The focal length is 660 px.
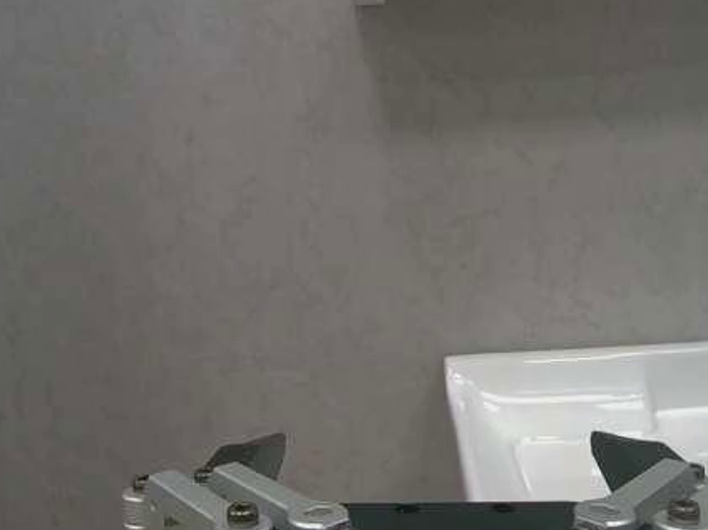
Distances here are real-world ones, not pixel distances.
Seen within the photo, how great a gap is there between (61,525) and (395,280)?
48.9cm

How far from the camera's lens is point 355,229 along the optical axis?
0.699 meters

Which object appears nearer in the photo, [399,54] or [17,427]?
[399,54]

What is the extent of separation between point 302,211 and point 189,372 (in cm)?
21.9

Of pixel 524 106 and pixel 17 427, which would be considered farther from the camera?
pixel 17 427

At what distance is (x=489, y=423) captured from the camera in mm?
646

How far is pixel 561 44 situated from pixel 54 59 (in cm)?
50.8

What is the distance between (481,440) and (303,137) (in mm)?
349

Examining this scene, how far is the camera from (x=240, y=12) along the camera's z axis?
0.669 meters

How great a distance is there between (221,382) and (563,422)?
1.216ft

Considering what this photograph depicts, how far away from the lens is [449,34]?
65.8cm

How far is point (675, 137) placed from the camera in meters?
0.660

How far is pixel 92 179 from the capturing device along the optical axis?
0.707 metres

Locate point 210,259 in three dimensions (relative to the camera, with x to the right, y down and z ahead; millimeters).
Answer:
(-151, -5, 715)

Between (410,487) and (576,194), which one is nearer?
(576,194)

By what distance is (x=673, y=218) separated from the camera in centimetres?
67.4

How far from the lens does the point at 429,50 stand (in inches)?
26.06

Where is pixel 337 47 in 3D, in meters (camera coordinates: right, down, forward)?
(-0.015, -0.216, 0.668)

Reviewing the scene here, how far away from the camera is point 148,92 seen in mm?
689

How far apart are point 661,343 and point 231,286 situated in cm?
47.5

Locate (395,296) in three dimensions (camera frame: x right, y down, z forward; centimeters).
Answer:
(4.6, 3.5, 70.9)
